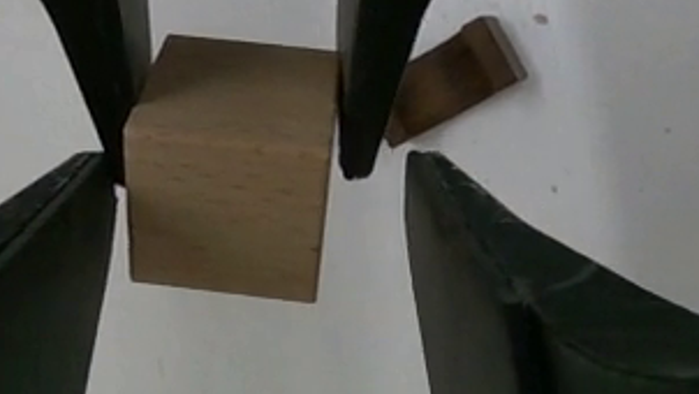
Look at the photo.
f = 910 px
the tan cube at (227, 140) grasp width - 30 millimeters
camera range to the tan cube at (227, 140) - 131 millimeters
